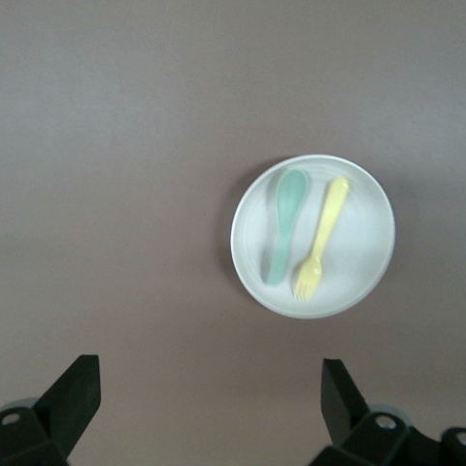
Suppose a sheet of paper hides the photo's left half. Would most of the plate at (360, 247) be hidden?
no
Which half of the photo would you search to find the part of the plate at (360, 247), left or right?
right
